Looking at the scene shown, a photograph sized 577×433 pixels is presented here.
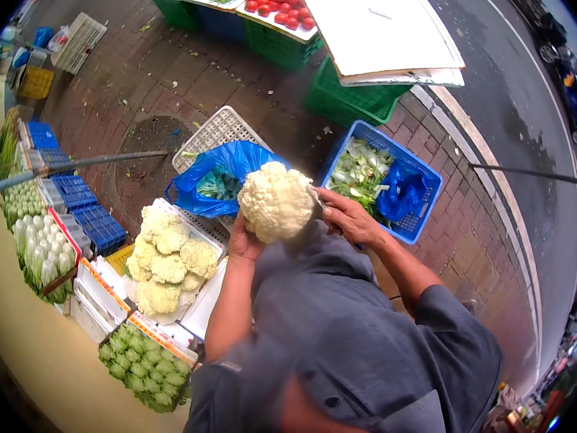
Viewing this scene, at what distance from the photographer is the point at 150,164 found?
131.2 cm

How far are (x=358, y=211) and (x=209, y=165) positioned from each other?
58.6cm

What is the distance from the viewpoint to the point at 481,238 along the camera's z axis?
4.529 feet

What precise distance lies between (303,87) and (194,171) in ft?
2.856

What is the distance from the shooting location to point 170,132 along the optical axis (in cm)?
125.6

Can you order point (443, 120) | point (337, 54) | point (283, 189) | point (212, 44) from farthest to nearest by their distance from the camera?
1. point (443, 120)
2. point (212, 44)
3. point (337, 54)
4. point (283, 189)

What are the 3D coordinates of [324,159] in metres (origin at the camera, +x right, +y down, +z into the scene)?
(0.218, -0.344, 1.309)

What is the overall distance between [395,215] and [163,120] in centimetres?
159.0

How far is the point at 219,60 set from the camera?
114.9 centimetres

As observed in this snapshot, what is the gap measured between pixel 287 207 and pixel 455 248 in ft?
5.633

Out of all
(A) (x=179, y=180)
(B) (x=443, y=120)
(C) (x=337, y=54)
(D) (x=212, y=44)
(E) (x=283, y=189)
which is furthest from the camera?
(B) (x=443, y=120)

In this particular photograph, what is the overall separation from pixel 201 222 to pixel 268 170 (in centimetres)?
88.6

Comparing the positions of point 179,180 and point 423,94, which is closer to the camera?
point 179,180

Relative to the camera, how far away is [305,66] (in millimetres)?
1094

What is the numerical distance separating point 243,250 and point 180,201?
46.5 cm

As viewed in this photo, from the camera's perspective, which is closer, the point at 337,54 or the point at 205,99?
the point at 337,54

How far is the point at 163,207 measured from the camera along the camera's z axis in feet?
3.223

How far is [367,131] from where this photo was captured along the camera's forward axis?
3.164ft

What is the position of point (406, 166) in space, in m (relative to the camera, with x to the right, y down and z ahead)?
(0.678, -0.280, 1.115)

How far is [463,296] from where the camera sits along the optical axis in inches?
57.55

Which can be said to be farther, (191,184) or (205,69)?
(205,69)

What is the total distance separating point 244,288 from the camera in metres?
0.470

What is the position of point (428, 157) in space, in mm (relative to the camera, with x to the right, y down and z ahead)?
(993, -408, 1302)
